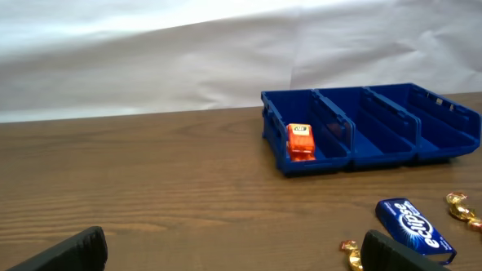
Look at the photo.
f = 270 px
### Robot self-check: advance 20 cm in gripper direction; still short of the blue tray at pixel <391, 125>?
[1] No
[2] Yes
[2] Yes

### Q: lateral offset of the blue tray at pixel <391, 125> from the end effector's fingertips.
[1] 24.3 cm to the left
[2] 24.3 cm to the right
[2] 24.3 cm to the right

